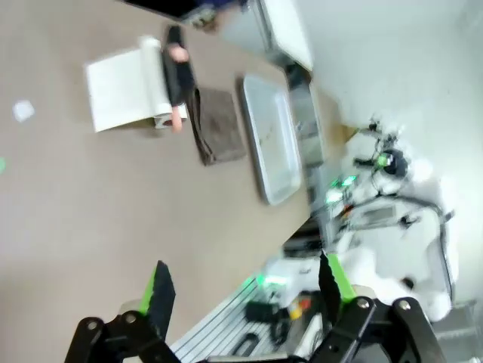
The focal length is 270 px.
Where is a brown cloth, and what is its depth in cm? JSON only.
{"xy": [210, 106], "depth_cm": 56.0}
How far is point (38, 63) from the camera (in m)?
0.246
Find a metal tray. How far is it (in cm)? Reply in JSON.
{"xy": [269, 115], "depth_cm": 84.3}
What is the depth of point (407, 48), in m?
2.744
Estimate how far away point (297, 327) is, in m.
1.094
